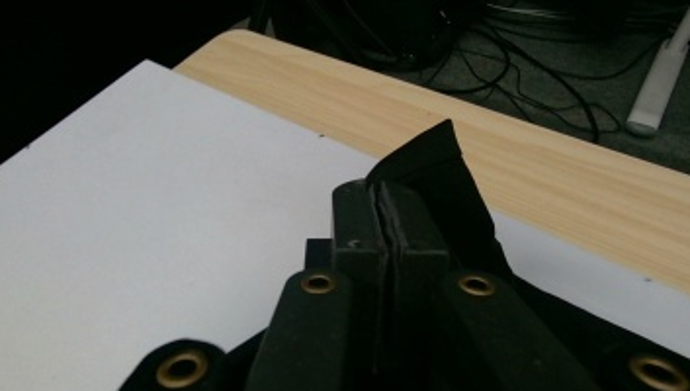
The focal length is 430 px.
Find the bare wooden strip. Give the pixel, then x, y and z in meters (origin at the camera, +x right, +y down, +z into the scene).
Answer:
[550, 192], at (0.129, -0.002, 0.271)

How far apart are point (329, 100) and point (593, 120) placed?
3.517 feet

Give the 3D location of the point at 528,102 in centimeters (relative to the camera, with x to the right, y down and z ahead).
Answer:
(53.0, -26.9, 123.7)

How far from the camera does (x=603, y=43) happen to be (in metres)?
1.344

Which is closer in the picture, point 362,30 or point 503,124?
point 503,124

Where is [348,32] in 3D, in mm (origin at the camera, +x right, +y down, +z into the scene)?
(12, -522, 1343)

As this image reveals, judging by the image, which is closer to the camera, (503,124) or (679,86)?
(503,124)

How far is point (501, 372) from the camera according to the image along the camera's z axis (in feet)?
0.170

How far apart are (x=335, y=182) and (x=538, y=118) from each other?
3.614ft

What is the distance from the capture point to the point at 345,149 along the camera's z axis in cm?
28.2

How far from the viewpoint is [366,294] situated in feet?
0.260

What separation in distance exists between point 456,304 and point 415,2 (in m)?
1.287

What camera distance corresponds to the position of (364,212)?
9.3cm

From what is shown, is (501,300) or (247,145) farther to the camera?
(247,145)

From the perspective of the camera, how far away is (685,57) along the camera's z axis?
48.85 inches

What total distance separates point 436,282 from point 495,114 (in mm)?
271

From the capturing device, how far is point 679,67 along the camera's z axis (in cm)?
120.1

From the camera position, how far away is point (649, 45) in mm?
1274
